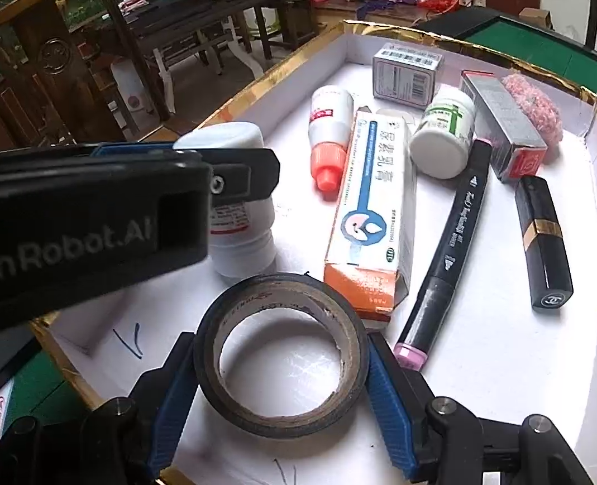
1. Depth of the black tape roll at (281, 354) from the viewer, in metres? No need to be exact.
0.14
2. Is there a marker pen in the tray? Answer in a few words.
Yes, there is one.
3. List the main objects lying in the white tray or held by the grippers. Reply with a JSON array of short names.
["roll of black tape", "white bottle held by a gripper", "white bottle with a red cap", "white and orange medicine box", "white bottle with a green label", "black marker pen", "black tube with a gold band", "small grey and white box", "grey and red box", "pink fuzzy object"]
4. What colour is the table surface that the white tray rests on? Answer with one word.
Green
